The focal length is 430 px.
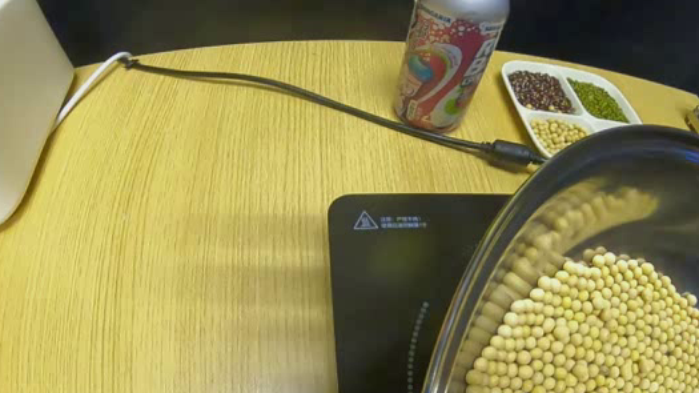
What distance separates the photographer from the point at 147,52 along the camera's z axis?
424mm

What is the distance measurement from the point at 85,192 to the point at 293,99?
0.189m

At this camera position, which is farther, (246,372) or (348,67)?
(348,67)

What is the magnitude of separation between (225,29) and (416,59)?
23.7 cm

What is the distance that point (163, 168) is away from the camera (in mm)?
304

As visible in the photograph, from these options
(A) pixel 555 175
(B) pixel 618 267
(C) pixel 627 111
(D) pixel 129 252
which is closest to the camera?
(A) pixel 555 175

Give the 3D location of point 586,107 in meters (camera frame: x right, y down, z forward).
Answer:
(0.228, -0.110, 0.367)

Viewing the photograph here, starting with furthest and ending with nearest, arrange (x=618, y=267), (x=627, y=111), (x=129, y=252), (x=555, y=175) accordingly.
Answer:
1. (x=627, y=111)
2. (x=129, y=252)
3. (x=618, y=267)
4. (x=555, y=175)

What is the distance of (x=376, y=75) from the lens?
0.387 m

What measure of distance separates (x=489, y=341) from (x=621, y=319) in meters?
0.071

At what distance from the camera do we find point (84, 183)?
0.291 meters

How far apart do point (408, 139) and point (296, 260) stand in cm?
14.4

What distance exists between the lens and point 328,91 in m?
0.365

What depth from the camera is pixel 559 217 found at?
0.504 ft

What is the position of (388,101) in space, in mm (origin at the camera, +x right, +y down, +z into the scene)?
(32, -94, 361)

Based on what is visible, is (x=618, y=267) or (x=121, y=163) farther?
(x=121, y=163)

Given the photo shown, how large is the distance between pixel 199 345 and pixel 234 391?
0.038m

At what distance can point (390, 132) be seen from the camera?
336mm

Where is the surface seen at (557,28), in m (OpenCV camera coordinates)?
(0.246, -0.248, 0.446)

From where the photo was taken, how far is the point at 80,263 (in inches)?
9.87

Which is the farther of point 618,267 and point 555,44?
point 555,44

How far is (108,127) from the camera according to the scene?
331 millimetres

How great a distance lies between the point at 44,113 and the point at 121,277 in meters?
0.197
